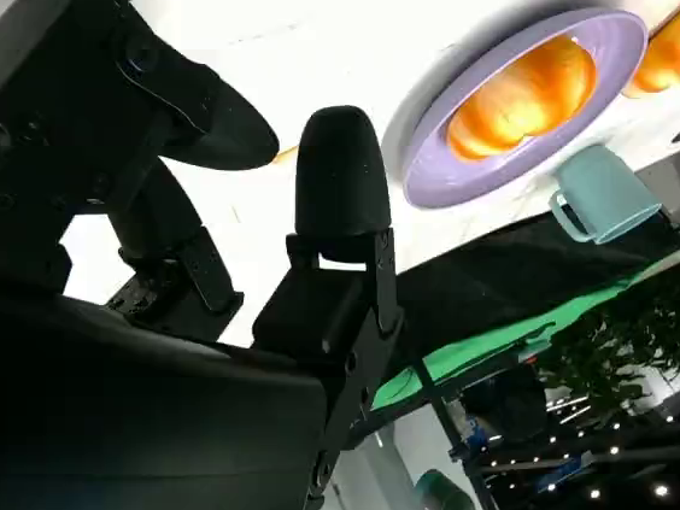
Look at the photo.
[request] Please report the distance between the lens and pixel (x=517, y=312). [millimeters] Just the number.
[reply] 999
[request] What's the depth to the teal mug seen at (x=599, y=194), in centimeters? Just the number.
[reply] 51.7
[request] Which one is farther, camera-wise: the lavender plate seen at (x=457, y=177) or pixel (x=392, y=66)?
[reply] lavender plate seen at (x=457, y=177)
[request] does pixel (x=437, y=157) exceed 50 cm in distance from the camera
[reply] No
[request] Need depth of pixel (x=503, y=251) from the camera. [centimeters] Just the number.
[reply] 104.1
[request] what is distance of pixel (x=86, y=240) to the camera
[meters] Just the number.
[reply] 0.292
